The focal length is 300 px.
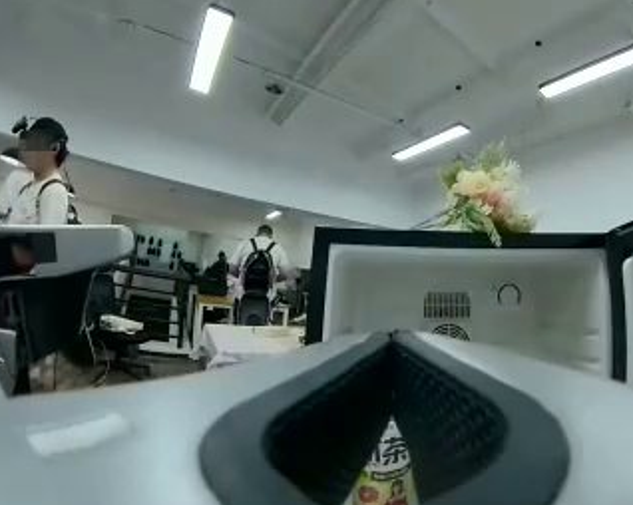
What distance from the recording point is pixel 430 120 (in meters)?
3.687

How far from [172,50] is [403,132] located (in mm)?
3379

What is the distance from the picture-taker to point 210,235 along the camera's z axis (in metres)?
5.338

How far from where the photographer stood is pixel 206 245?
5.398 metres

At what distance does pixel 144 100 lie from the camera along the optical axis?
360.4cm

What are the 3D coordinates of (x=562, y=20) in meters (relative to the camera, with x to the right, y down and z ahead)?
(2.139, -2.025, 1.563)

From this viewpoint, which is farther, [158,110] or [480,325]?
[158,110]

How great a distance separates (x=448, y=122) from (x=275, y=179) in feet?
8.719

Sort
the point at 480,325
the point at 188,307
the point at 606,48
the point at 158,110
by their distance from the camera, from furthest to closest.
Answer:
the point at 188,307 → the point at 158,110 → the point at 606,48 → the point at 480,325

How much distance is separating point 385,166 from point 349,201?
97.7 centimetres

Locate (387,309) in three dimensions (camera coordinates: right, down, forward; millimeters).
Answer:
(128, 109, 559)

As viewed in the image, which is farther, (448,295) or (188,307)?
(188,307)

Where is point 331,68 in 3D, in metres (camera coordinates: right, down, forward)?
(0.086, -1.972, 2.874)

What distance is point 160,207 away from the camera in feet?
16.752

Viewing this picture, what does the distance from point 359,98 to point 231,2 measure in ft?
6.311

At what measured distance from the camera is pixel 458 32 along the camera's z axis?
2.109 meters

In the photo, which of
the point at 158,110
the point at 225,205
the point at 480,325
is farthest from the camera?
the point at 225,205

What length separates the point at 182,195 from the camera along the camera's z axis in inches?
204.43

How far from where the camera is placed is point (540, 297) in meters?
0.471

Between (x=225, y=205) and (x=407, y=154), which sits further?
(x=225, y=205)

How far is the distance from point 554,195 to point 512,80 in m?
1.537

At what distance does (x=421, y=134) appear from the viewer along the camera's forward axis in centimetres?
399.9

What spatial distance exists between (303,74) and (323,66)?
0.336 metres
